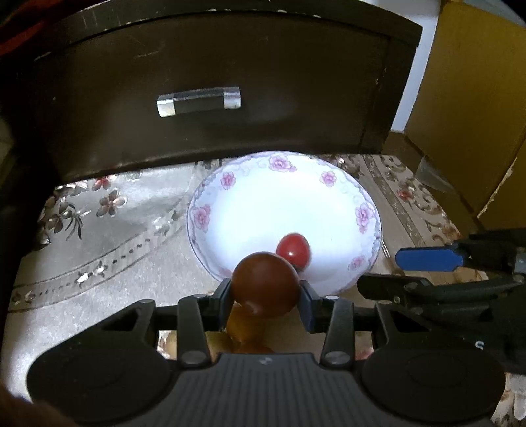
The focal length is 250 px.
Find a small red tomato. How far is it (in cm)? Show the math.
Location: (295, 248)
Endpoints: (282, 238), (309, 261)
Span in the image = sqrt((309 - 282)^2 + (261 - 238)^2) = 35 px
True span: about 3.0 cm
Depth = focal length * true span / span in the image = 250 * 3.0 / 35 = 21.4 cm
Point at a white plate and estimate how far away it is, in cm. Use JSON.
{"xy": [262, 197], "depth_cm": 26.7}
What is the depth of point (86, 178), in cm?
27.8
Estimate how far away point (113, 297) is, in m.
0.19
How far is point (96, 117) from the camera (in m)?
0.22
